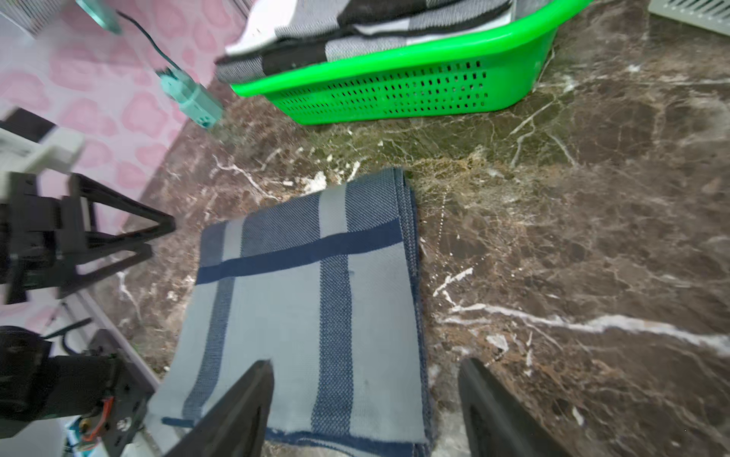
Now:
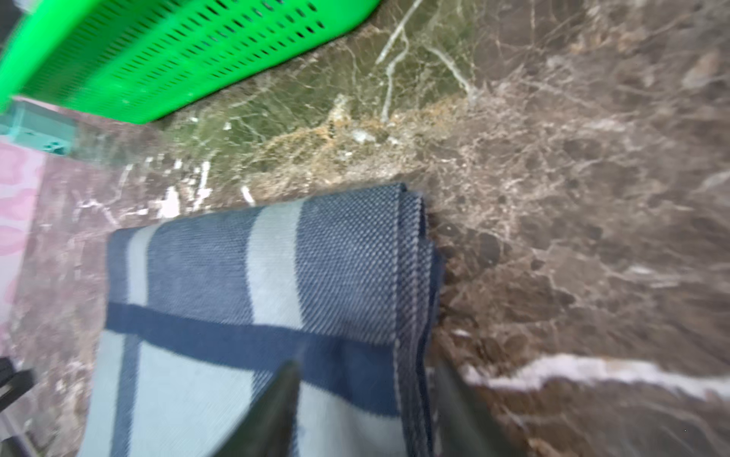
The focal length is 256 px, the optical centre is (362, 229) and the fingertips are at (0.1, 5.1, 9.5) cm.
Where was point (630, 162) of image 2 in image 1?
[669, 222]
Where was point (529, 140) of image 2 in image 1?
[610, 199]
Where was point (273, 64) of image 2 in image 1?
[430, 115]
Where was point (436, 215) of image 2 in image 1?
[543, 227]
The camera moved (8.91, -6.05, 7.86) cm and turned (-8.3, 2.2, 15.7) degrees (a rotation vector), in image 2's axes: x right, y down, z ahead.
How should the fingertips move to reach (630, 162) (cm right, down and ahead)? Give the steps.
In image 1: (669, 222)
Lens distortion: small, but non-square pixels can throw off triangulation
Depth ≈ 9.1 cm
Right of the camera ≈ 9.5 cm
Down from the camera ≈ -2.2 cm
Offset = (right, down, depth) - fingertips = (9.5, -2.2, 9.1) - (0.1, 5.1, 9.5) = (9.4, -7.3, -0.4) cm
Between the fingers? no
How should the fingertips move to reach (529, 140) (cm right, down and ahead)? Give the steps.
In image 1: (610, 199)
Lens distortion: small
Corrected for the turn = (610, 199) rotated by (8.3, -2.2, -15.7) degrees = (580, 96)
Disparity in x = 580 - 529 = 51 px
Pixels from centre = 580 - 362 = 218 px
Depth = (focal length * move right - pixels from centre * move ahead) / disparity = (256 * 8.91 - 218 * 7.86) / 51 = (2280.96 - 1713.48) / 51 = 567.48 / 51 = 11.1 cm
Right of the camera ≈ 7.3 cm
Down from the camera ≈ -3.6 cm
Offset = (right, down, depth) - fingertips = (7.3, -3.6, 11.1) - (0.1, 5.1, 9.5) = (7.2, -8.7, 1.6) cm
Between the fingers? no
